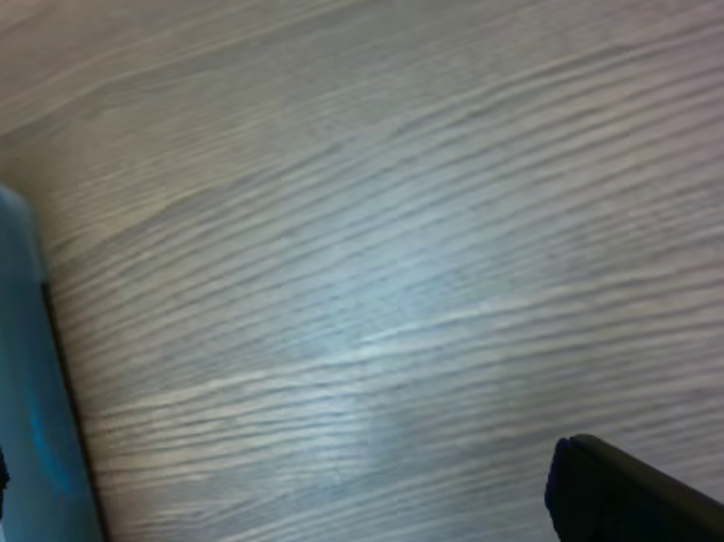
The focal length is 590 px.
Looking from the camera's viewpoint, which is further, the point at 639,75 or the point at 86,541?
the point at 639,75

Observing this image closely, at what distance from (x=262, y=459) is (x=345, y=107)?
0.728 feet

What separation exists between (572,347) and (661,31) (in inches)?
7.35

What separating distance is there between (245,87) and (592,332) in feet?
0.84

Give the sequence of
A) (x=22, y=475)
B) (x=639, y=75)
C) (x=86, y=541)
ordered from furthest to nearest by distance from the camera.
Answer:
1. (x=639, y=75)
2. (x=86, y=541)
3. (x=22, y=475)

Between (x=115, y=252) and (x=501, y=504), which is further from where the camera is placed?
(x=115, y=252)

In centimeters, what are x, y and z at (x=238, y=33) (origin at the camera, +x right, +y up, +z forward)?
(-8.4, 16.2, 38.6)

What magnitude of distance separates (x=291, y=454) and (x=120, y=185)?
0.21 meters

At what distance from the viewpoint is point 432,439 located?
34.0 cm

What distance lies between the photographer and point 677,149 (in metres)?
0.35

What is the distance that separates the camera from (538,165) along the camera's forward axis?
0.35 m

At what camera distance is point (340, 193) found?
0.36 m

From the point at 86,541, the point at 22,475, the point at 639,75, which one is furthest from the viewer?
the point at 639,75

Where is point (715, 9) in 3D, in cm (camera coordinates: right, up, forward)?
(19.5, 14.7, 35.3)

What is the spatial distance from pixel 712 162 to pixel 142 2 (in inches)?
14.70

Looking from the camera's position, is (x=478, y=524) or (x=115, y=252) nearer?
(x=478, y=524)

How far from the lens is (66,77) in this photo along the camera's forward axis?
39.8 centimetres

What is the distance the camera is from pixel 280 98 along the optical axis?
377 mm

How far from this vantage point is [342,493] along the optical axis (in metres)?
0.34

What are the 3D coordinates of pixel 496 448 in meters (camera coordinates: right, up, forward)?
(0.071, -0.096, 0.336)

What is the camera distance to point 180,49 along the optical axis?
39.0 centimetres

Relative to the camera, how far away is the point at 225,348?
0.36 meters

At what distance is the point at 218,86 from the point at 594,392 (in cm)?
29.2
